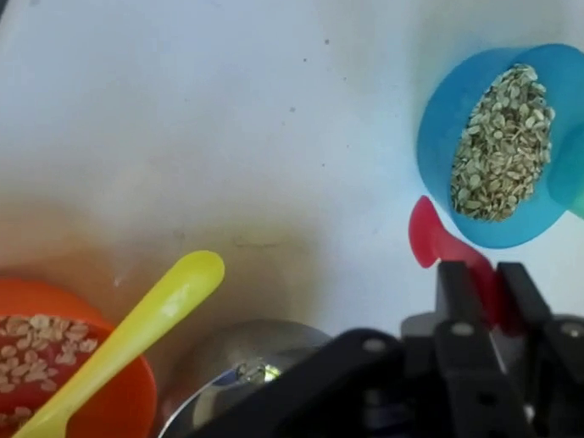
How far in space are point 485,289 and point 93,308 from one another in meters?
0.19

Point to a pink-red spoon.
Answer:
[435,236]

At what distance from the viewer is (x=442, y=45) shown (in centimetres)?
33.3

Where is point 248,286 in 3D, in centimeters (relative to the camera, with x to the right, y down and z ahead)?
(-2.3, 3.7, 34.0)

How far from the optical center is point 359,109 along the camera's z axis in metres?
0.33

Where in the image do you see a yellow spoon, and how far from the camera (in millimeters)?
(126,349), 256 millimeters

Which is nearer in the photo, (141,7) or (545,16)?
(141,7)

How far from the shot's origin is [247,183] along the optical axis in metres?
0.31

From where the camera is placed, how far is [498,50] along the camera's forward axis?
0.35 m

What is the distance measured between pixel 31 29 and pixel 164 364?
0.17 metres

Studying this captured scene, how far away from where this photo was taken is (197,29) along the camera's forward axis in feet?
0.90

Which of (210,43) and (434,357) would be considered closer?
(434,357)

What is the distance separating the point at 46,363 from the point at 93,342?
22mm

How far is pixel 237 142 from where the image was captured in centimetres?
30.3

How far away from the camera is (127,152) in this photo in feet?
0.93

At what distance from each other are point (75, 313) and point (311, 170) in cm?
13.4

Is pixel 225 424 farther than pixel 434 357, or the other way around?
pixel 434 357

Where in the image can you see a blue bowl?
[439, 132]

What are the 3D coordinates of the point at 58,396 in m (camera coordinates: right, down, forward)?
(-0.092, 0.070, 0.257)

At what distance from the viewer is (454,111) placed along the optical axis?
0.32m
